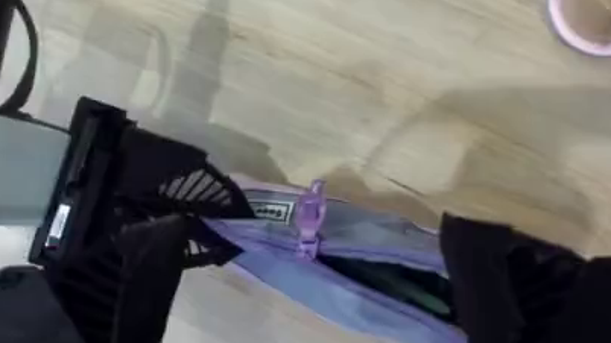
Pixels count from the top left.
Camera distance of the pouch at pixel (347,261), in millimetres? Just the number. 354
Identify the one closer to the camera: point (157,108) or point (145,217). point (145,217)
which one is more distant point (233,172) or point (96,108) point (233,172)
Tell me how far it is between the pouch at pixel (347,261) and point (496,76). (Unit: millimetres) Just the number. 181
